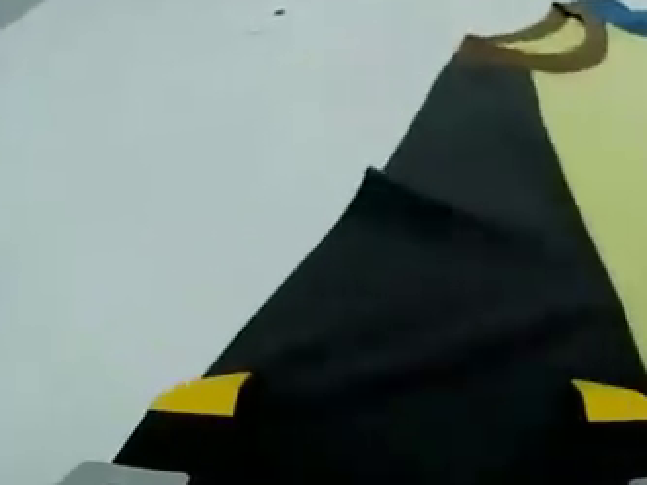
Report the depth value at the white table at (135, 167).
20.7 cm
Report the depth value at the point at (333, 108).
21.0 cm
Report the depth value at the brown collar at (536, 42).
22.6 cm
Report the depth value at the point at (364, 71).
22.8 cm
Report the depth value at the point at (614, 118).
17.6 cm
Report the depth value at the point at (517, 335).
12.5 cm
